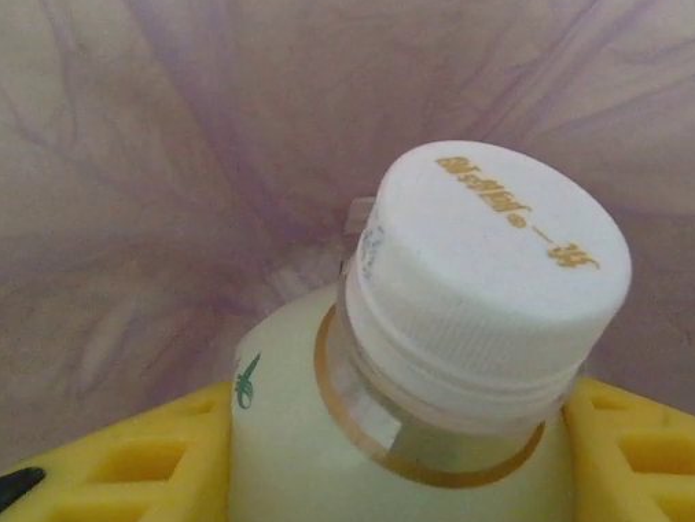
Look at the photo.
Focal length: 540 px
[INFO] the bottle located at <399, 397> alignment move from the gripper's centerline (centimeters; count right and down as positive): -0.1, -2.5
